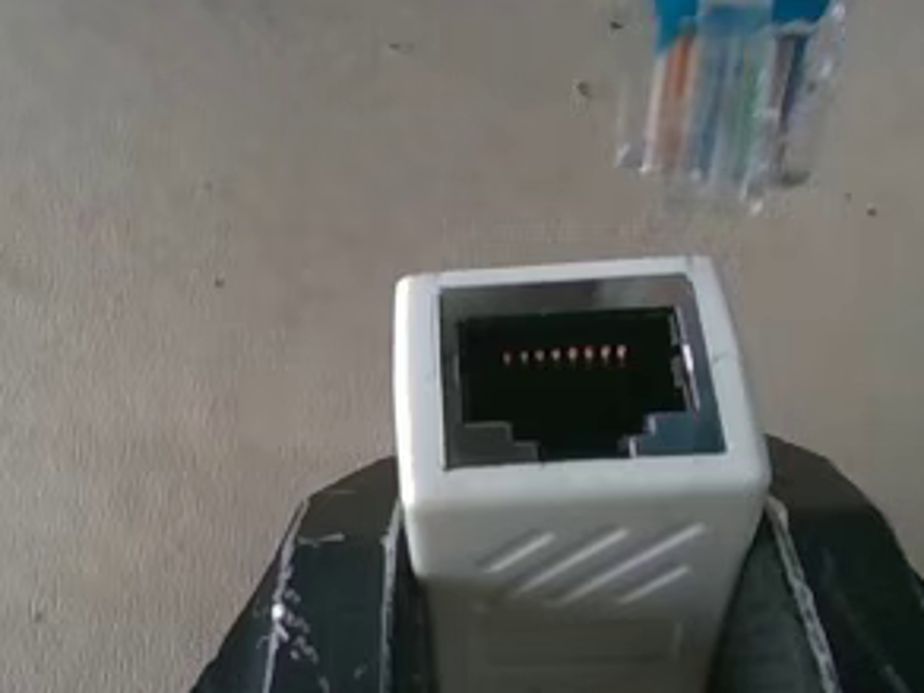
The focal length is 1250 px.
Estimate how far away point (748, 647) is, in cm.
7.6
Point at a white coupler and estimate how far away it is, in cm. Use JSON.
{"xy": [571, 511], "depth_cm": 6.9}
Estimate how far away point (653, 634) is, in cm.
7.8
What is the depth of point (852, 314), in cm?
12.3
